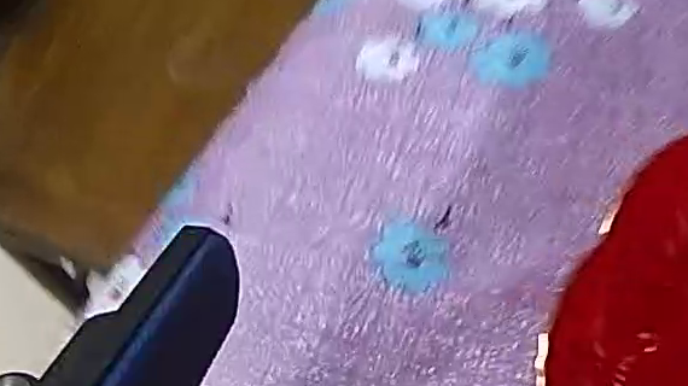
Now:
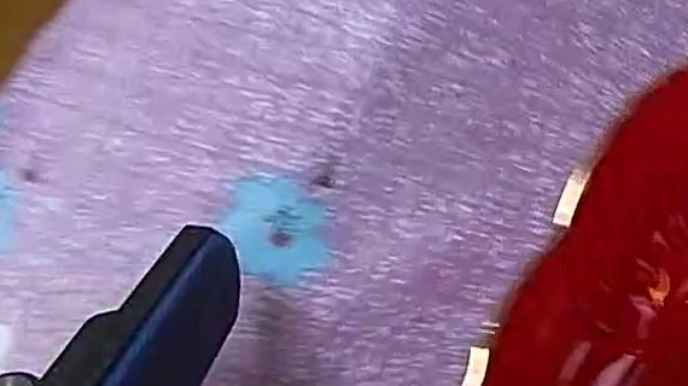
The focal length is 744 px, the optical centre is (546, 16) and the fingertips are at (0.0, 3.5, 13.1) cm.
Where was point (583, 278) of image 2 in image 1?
[614, 289]
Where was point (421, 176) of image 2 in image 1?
[510, 221]
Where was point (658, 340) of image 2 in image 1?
[672, 336]
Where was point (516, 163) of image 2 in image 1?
[575, 213]
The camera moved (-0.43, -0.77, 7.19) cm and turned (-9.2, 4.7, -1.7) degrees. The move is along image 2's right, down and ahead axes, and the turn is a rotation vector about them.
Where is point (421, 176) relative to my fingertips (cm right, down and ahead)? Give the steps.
Same point in image 1: (510, 221)
Lens distortion: small
Without the rotation = (510, 221) rotated by (9.2, -4.7, 1.7) degrees = (446, 96)
Parallax in y = 96 - 176 = -80 px
Pixels from centre = 96 - 16 = 80 px
Depth = (focal length * move down - pixels from centre * move ahead) / parallax = (744 * (-0.77) - 80 * 7.19) / (-80) = (-572.88 - 575.2) / (-80) = -1148.08 / (-80) = 14.4 cm
Right of the camera = (x - centre x) * depth / focal length = (421 - 546) * 14.4 / 744 = -2.4 cm
Down from the camera = (y - centre y) * depth / focal length = (176 - 16) * 14.4 / 744 = 3.1 cm
Offset = (right, down, depth) - fingertips = (-2.4, 3.1, 14.4) - (0.0, 3.5, 13.1) = (-2.4, -0.4, 1.3) cm
Between the fingers? maybe
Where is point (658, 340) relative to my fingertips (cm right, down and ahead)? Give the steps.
Same point in image 1: (672, 336)
Lens distortion: significant, but it mostly cancels in the depth
Without the rotation = (672, 336) rotated by (9.2, -4.7, 1.7) degrees = (598, 203)
Parallax in y = 203 - 340 = -137 px
Pixels from centre = 203 - 16 = 187 px
Depth = (focal length * move down - pixels from centre * move ahead) / parallax = (744 * (-0.77) - 187 * 7.19) / (-137) = (-572.88 - 1344.53) / (-137) = -1917.41 / (-137) = 14.0 cm
Right of the camera: about 2.3 cm
Down from the camera: about 6.6 cm
Offset = (right, down, depth) - fingertips = (2.3, 6.6, 14.0) - (0.0, 3.5, 13.1) = (2.3, 3.1, 0.9) cm
Between the fingers? no
